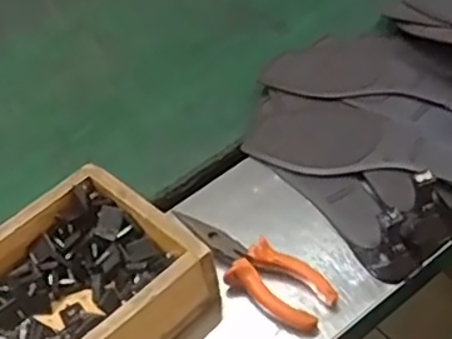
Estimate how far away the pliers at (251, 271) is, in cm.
58.2
